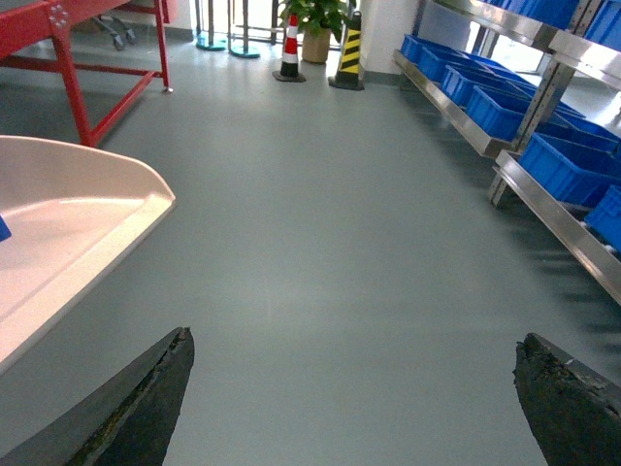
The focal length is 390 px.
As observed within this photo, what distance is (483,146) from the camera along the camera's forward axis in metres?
2.09

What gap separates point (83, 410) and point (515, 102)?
106.84 inches

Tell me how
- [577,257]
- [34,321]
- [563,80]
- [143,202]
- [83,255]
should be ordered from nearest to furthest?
[34,321] → [83,255] → [143,202] → [577,257] → [563,80]

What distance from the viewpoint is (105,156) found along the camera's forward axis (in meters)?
0.29

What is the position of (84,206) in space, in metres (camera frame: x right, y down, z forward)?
(-0.180, -0.028, 0.299)

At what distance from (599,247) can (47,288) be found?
1.60 m

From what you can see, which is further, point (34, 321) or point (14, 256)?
point (14, 256)

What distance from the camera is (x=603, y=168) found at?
1889 mm

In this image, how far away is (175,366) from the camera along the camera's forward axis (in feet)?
0.28

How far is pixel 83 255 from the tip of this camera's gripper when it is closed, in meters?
0.21

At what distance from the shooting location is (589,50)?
142.2 cm

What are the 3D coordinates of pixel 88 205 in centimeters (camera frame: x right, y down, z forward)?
(-17.8, -2.9, 30.0)

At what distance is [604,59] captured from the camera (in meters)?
1.36

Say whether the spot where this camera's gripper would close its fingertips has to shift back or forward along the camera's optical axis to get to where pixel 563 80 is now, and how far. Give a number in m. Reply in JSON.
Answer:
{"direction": "forward", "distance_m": 1.676}

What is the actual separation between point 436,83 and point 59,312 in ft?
9.78

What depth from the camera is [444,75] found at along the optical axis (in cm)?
272.1

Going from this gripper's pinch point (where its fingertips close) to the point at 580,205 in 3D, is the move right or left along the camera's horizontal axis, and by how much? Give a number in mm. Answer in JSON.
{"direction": "right", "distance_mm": 1104}

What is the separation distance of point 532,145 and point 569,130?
39.4 cm

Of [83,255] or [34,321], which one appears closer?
[34,321]

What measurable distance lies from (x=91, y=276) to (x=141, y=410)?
7.38 inches

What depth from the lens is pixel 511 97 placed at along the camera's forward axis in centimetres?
230.6

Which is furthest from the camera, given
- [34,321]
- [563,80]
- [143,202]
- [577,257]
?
[563,80]

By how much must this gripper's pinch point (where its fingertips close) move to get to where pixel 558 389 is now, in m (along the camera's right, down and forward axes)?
(0.041, 0.008, -0.021)

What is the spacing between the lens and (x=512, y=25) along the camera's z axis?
182.4 cm

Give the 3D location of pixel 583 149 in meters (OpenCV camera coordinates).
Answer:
(1.266, -0.448, 1.833)

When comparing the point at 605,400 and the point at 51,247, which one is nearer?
the point at 605,400

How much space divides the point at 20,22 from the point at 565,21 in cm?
217.4
